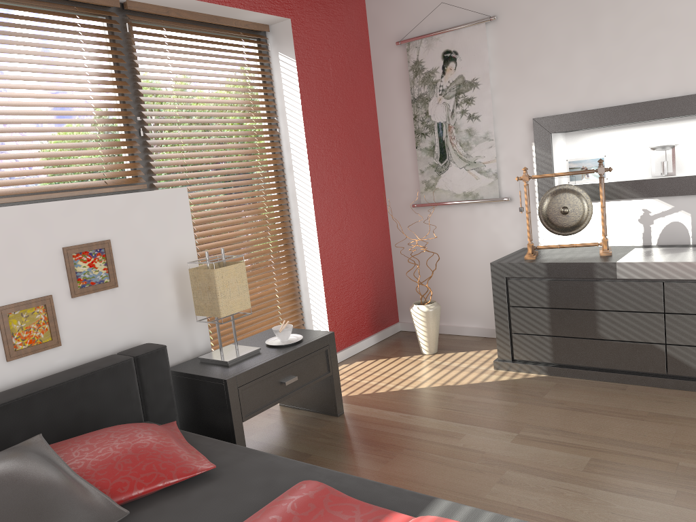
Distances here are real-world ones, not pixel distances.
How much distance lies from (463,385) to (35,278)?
210cm

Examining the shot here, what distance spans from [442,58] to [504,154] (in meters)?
0.74

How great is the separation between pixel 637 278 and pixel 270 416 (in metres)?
1.92

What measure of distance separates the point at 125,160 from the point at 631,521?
8.25 ft

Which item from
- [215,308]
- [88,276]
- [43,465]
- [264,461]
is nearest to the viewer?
[43,465]

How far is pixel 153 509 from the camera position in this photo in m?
1.70

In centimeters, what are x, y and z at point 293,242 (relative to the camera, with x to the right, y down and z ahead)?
(-34, -11, 382)

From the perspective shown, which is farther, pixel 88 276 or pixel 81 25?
pixel 81 25

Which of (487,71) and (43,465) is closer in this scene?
(43,465)

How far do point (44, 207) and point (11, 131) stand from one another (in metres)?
0.42

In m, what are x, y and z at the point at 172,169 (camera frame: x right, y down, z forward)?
(-0.89, -0.47, 3.07)

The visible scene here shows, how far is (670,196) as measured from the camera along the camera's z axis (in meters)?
3.20

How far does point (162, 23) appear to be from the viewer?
3004 mm

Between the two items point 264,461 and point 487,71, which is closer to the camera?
point 264,461

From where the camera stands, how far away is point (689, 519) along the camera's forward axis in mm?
1869

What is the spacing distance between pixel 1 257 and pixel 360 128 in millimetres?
2480

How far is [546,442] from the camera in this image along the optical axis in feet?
8.09

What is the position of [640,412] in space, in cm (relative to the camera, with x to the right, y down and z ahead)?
(128, 66, 264)

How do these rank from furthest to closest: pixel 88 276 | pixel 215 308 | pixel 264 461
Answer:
pixel 215 308 > pixel 88 276 > pixel 264 461

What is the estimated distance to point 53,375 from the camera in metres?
2.20

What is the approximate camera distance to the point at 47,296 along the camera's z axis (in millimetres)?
2270

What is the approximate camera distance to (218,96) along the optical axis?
3.29 meters

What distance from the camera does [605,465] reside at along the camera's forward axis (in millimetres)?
2241
